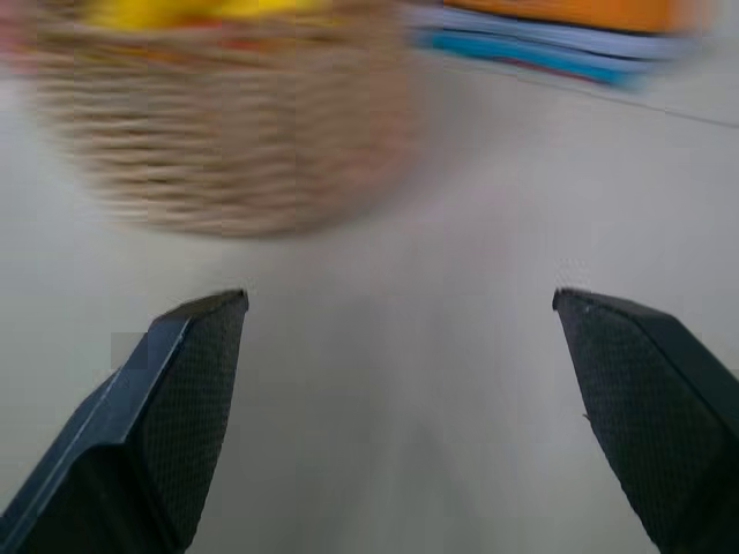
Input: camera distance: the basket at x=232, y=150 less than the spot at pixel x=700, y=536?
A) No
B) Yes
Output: A) No
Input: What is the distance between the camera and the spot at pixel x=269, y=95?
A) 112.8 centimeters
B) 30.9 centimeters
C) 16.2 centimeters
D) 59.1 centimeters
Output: C) 16.2 centimeters
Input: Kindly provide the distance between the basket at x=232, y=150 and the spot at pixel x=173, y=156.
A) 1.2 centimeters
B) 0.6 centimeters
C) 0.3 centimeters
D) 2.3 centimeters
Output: D) 2.3 centimeters
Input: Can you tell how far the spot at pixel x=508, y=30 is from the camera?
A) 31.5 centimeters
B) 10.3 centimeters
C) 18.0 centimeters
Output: A) 31.5 centimeters
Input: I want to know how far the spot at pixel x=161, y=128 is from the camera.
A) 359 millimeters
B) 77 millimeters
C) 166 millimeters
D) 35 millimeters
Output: C) 166 millimeters
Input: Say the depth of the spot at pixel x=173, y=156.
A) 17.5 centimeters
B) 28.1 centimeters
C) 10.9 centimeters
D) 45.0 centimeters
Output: A) 17.5 centimeters
